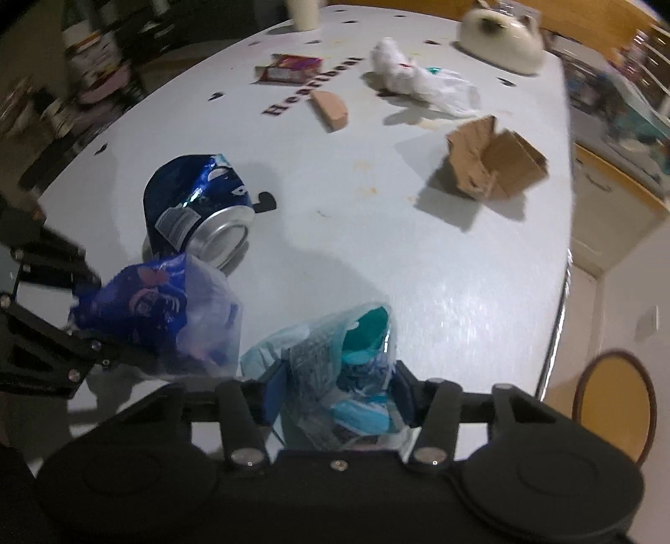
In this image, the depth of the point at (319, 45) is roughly 45.9 centimeters.
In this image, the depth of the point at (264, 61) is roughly 43.6 centimeters.
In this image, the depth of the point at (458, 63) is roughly 40.3 centimeters.
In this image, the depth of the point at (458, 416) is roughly 7.1 centimeters.
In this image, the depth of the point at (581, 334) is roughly 92.3 centimeters.
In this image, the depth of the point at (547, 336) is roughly 18.6 centimeters.
